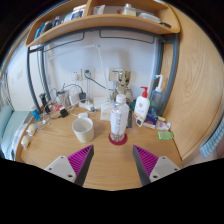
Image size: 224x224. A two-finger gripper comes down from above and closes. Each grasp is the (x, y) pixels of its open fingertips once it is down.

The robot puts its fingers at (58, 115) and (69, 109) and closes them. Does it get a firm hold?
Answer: Yes

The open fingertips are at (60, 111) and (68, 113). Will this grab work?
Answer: Yes

